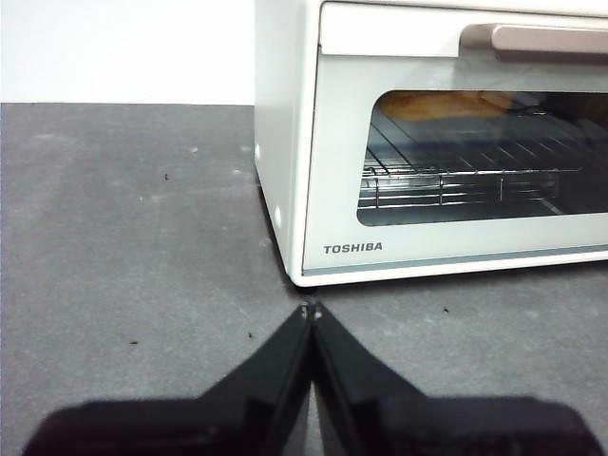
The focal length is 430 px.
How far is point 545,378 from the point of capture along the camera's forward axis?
0.271 m

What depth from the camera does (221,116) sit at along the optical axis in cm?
66.2

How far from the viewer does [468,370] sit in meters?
0.274

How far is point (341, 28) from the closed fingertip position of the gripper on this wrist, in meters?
0.152

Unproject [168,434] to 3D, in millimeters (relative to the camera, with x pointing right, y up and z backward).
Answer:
(-17, -25, -52)

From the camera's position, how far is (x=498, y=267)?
1.075 feet

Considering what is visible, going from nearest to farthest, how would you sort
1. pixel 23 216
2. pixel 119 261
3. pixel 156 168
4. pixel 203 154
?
1. pixel 119 261
2. pixel 23 216
3. pixel 156 168
4. pixel 203 154

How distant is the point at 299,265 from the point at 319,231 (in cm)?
2.8

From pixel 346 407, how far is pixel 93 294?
285 mm

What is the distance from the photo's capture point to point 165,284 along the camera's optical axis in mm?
322

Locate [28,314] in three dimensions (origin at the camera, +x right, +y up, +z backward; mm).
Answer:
(-187, -57, -288)

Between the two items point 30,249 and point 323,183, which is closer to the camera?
point 323,183

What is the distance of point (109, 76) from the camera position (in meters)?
0.666

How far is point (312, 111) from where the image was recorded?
0.229m

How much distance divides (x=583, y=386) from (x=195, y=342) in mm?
245

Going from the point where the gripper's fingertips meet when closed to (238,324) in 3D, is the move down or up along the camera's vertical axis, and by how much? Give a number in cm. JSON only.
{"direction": "down", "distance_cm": 3.6}

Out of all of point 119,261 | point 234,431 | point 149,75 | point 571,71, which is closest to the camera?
point 234,431

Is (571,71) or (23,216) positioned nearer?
(571,71)

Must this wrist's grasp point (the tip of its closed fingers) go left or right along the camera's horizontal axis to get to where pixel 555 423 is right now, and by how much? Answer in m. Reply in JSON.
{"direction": "right", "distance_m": 0.029}

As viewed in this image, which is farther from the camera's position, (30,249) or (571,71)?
(30,249)

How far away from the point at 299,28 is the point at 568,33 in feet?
0.425

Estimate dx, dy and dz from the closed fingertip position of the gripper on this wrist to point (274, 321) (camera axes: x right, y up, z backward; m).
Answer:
(-0.027, -0.035, -0.174)

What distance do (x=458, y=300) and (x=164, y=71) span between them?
571 millimetres

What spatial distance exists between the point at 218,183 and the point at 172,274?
0.159 metres

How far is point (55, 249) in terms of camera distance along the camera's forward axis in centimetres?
35.0

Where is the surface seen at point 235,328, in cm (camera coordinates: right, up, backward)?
(-5.1, -6.7, -29.0)

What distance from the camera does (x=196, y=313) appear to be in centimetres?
29.9
